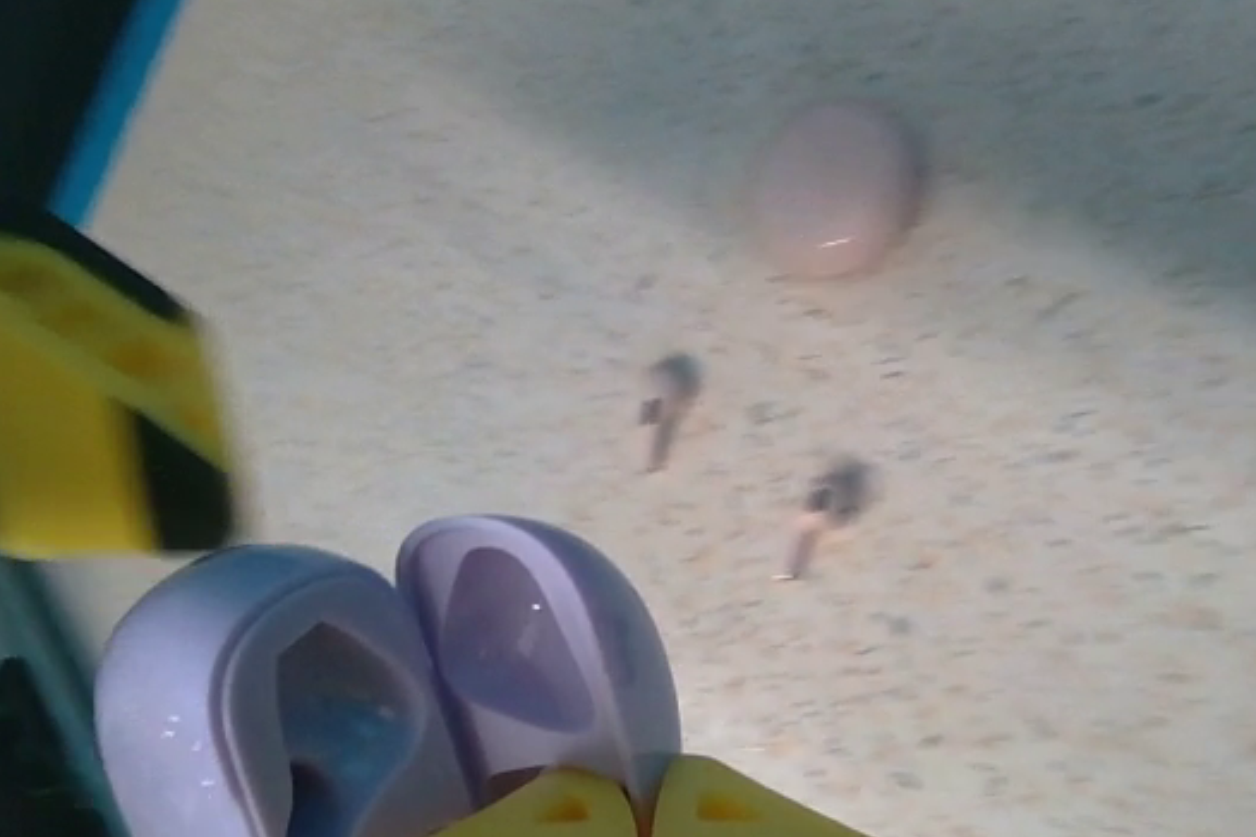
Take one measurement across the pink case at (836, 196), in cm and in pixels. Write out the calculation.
Real size ≈ 4.7 cm
Edge pixels: (836, 101), (836, 277)
Size in the image = 277 − 101 = 176 px
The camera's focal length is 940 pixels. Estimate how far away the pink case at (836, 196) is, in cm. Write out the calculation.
Depth = focal length × real size / size in the image = 940 × 4.7 / 176 = 25.1 cm
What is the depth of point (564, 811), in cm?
8.0
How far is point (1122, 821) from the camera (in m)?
0.208
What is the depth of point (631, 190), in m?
0.316
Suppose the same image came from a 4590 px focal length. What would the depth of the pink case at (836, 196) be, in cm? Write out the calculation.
Depth = focal length × real size / size in the image = 4590 × 4.7 / 176 = 122.6 cm
